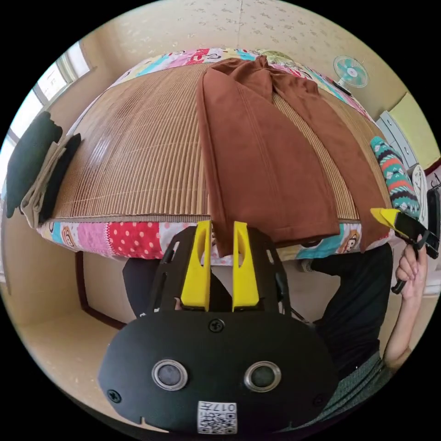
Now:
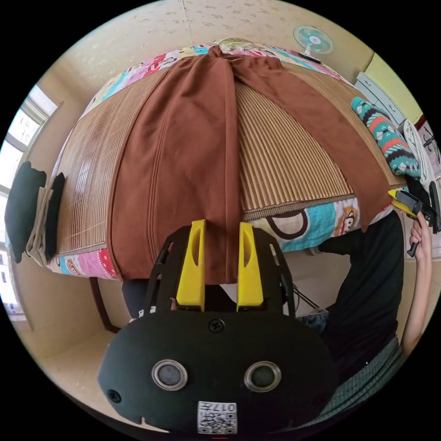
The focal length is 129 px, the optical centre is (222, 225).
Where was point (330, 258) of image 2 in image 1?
[319, 277]
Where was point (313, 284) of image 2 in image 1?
[300, 299]
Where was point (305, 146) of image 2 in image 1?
[326, 171]
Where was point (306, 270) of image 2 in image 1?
[295, 285]
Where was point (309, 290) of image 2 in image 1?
[295, 304]
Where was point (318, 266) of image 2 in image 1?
[307, 283]
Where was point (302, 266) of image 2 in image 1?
[293, 280]
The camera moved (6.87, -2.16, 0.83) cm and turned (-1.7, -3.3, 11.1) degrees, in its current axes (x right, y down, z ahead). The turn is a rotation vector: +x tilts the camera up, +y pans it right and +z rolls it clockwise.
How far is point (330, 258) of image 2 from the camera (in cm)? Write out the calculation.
Match in image 1: (319, 277)
Lens distortion: too large to triangulate
Estimated depth: about 88.2 cm
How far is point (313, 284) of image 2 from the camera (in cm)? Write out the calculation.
Match in image 1: (300, 299)
Lens distortion: too large to triangulate
Estimated depth: about 86.1 cm
